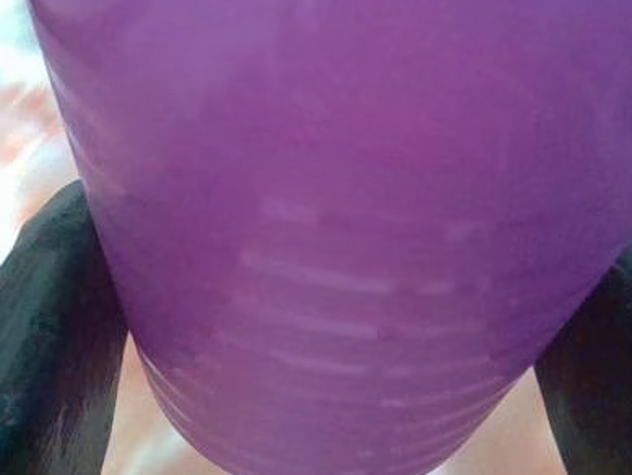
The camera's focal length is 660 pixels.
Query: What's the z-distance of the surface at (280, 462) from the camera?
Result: 86 mm
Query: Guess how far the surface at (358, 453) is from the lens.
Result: 81 mm
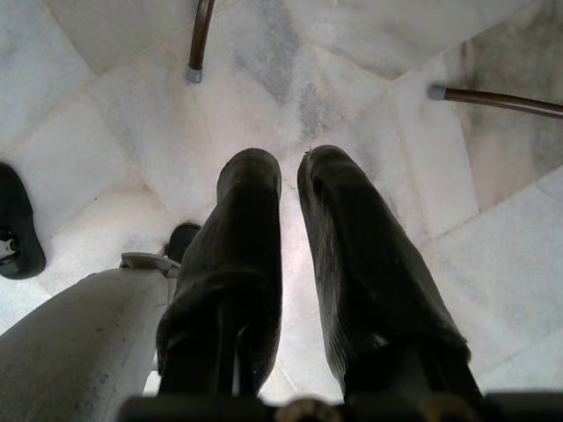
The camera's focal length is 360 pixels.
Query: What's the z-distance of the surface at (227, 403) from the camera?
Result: 65 mm
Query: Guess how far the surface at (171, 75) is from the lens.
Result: 591 mm
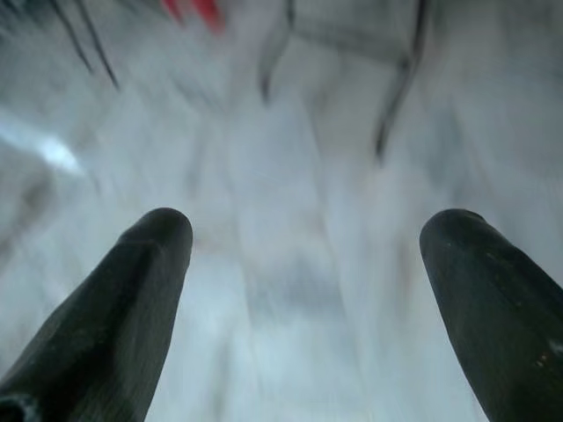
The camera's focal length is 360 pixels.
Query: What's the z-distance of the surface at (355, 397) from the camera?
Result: 695 mm
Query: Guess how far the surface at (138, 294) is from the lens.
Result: 66 mm
